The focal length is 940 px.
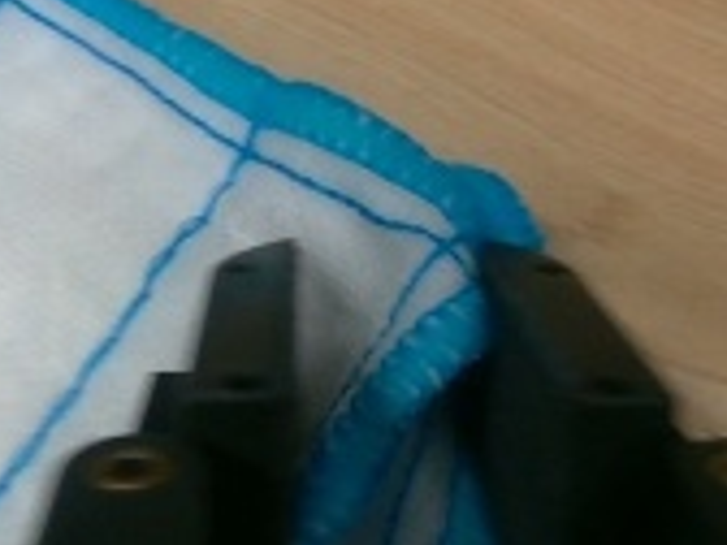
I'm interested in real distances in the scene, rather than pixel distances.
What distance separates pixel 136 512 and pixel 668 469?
0.132ft

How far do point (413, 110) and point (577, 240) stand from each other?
29 mm

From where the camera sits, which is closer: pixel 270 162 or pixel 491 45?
pixel 270 162

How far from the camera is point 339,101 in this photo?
11.5 centimetres

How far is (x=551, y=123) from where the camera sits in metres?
0.130

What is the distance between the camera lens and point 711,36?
136 millimetres

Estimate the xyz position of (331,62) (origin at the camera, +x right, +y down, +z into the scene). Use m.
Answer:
(-0.005, -0.030, 0.135)

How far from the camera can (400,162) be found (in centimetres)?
10.9

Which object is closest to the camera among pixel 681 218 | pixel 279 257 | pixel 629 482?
pixel 629 482

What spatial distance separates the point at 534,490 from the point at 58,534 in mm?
39

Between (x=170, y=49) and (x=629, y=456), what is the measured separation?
3.15 inches

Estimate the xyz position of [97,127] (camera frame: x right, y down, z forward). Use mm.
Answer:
(-34, -18, 118)

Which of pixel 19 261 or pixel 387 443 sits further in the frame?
pixel 19 261

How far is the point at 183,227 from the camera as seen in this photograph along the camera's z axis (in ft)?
0.356

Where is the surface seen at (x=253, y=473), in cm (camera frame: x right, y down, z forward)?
(-0.9, 1.6, 7.2)

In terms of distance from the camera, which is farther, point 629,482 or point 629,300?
point 629,300

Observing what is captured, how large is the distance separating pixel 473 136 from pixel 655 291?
3.1cm

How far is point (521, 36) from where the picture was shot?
0.448ft

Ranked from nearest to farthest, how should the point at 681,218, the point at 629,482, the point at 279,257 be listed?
the point at 629,482 → the point at 279,257 → the point at 681,218

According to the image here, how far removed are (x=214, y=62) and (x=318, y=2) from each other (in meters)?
0.027

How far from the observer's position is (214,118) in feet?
0.381

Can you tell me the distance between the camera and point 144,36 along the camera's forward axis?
0.124 meters

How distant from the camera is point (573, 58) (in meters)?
0.135
